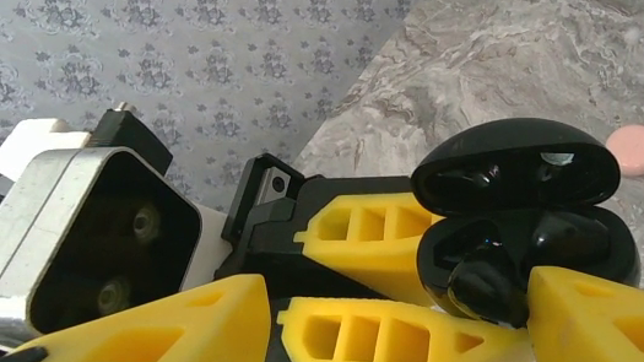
How far must the end effector move forward until its tips are level with the pale pink disc in cm?
Approx. 30.3 centimetres.
What left-right shift would put the TCP in line with the pale pink disc in cm?
Estimate: 22.0 centimetres right.
